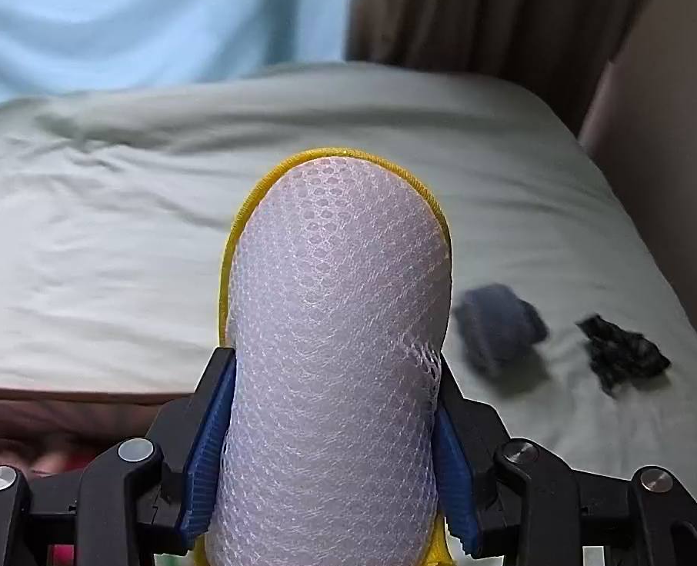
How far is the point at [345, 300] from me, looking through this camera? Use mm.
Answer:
103
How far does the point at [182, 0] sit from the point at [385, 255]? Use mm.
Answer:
931
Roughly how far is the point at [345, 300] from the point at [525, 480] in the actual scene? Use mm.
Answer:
53
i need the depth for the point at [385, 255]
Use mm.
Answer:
110
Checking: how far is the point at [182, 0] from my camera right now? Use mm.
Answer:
781
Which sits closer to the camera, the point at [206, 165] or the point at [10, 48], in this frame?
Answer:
point at [206, 165]
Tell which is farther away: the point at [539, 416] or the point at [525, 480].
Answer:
point at [539, 416]
